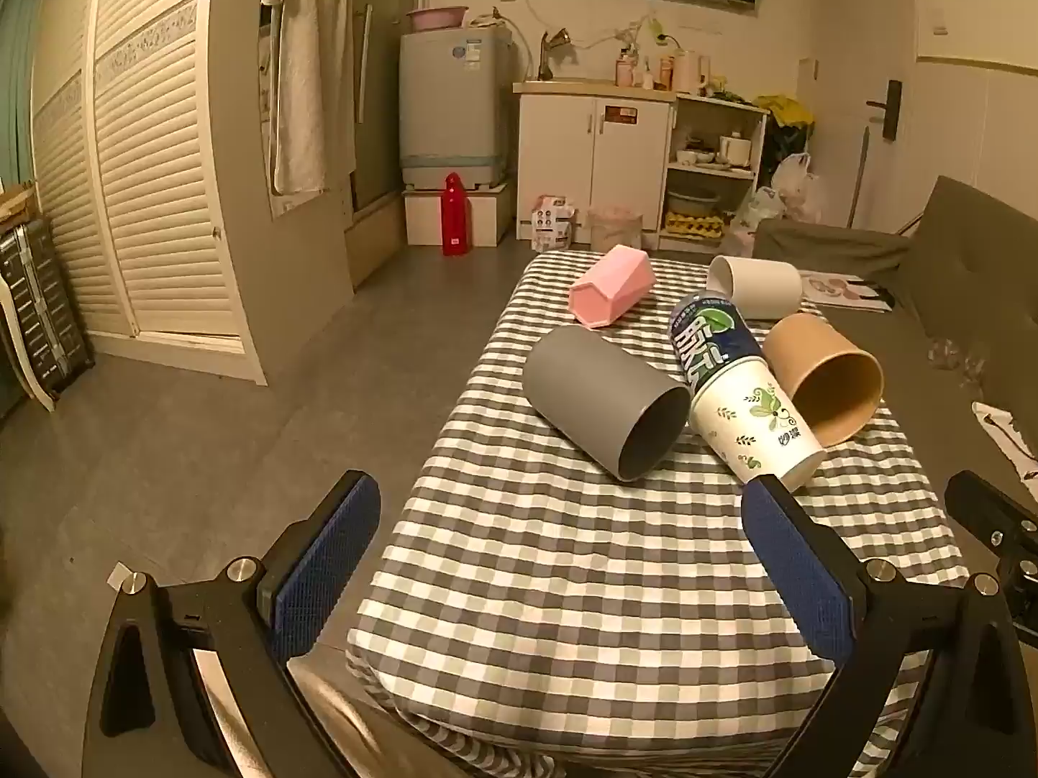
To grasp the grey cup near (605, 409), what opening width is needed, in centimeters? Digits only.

6.6

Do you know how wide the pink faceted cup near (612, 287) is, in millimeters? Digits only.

58

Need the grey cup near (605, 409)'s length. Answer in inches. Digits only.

4.6

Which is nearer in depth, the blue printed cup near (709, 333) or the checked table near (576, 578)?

checked table

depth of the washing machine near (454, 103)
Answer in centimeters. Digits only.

172.1

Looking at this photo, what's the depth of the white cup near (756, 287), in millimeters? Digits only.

441

